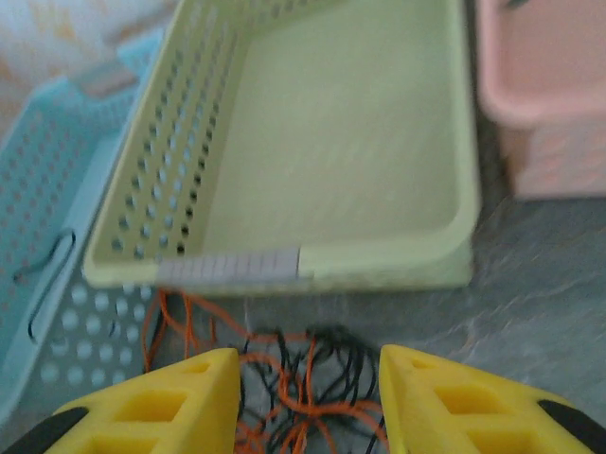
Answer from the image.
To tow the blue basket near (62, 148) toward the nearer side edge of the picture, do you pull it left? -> Yes.
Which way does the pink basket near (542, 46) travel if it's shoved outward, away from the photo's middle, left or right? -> Right.
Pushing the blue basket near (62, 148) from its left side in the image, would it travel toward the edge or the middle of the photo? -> The middle.
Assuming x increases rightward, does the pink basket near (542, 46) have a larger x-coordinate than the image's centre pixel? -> Yes.
